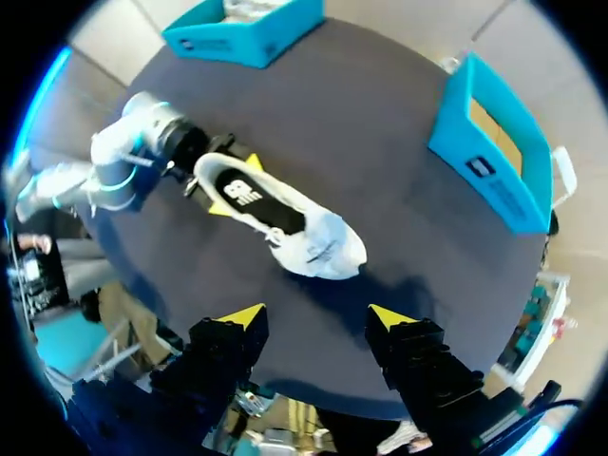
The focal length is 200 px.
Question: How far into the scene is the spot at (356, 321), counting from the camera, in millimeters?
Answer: 354

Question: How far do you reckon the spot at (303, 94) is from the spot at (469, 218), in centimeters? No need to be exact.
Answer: 45

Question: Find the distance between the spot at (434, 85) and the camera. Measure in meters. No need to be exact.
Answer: 0.35

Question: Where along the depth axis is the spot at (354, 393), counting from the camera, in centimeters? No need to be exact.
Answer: 36

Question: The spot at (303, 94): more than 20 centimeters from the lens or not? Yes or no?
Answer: yes

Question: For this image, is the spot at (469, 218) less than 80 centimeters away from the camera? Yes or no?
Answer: yes

